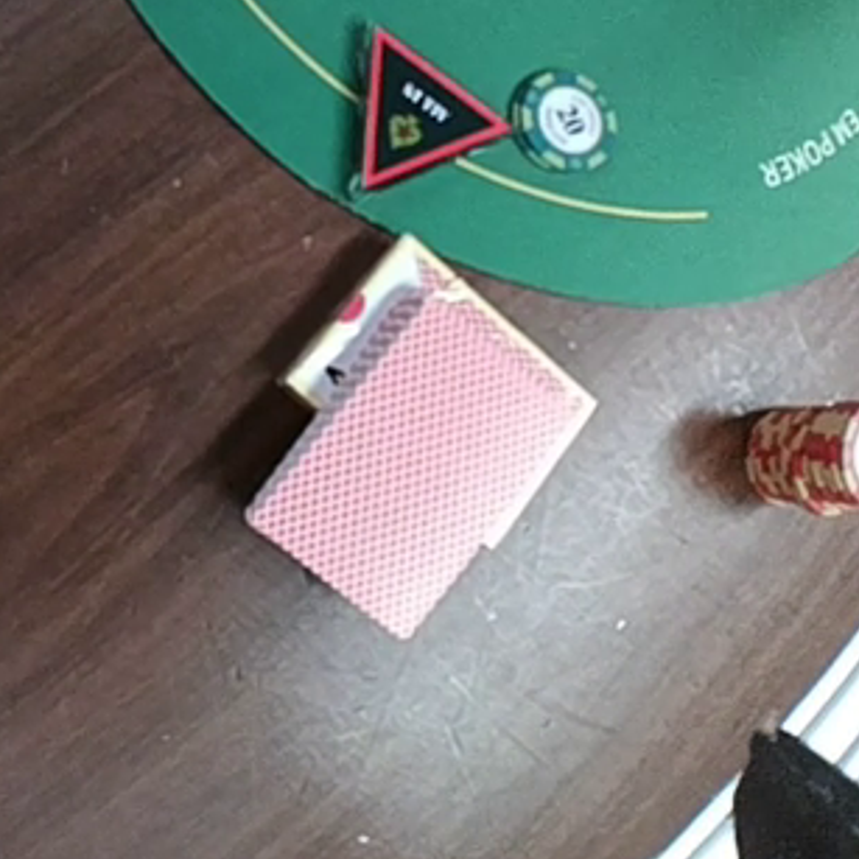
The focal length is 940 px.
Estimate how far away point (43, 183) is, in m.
0.313
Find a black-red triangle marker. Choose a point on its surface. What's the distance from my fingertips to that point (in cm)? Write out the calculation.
Where the fingertips would meet: pixel (344, 795), depth ≈ 9.3 cm
Black-red triangle marker: pixel (426, 118), depth ≈ 33.0 cm
Ahead = object depth - fingertip depth = 33.0 - 9.3 = 23.7 cm
Right of the fingertips ≈ 3.2 cm
Down from the fingertips ≈ -12.0 cm
Total distance = √(ahead² + right² + down²) = √(23.7² + 3.2² + (-12.0)²) = 26.8 cm
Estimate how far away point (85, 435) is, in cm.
30.5
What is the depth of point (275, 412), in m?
0.319
